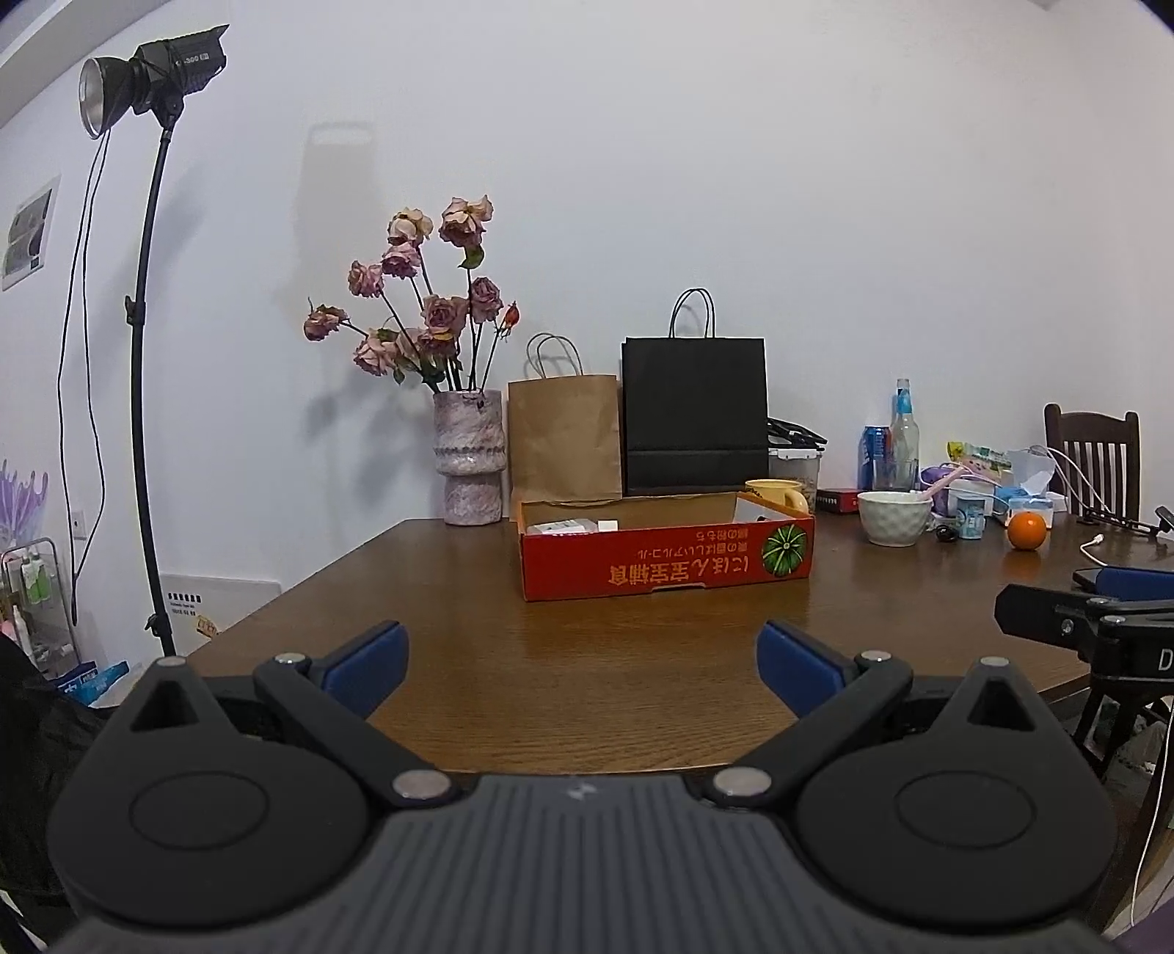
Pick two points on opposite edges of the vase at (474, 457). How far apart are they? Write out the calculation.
Physical size ≈ 12.2 cm
Edges: (437, 459), (505, 457)
Size in pixels = √((505 − 437)² + (459 − 457)²) = 68 px
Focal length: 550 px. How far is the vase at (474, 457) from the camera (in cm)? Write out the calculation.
Distance from the camera = focal length × physical size ÷ size in pixels = 550 × 12.2 ÷ 68 = 98.7 cm
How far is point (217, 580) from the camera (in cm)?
110.0
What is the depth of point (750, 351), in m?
0.92
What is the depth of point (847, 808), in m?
0.05
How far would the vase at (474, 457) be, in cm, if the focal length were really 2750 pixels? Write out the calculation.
Distance from the camera = focal length × physical size ÷ size in pixels = 2750 × 12.2 ÷ 68 = 493.4 cm
